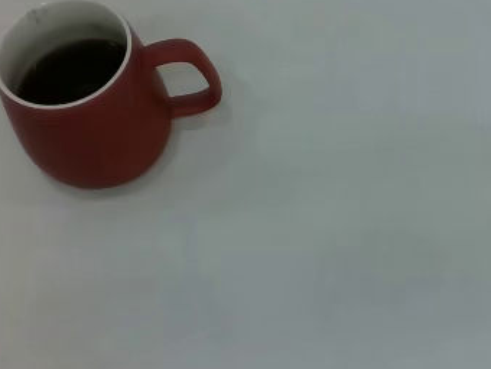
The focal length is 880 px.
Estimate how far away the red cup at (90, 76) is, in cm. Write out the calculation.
Real size ≈ 10.6 cm
Endpoints: (30, 12), (160, 151)
Size in the image = √((160 − 30)² + (151 − 12)²) = 190 px
Distance from the camera = focal length × real size / size in the image = 880 × 10.6 / 190 = 49.1 cm
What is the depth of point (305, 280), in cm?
46.1
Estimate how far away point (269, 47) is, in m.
0.537
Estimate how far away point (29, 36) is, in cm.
49.8
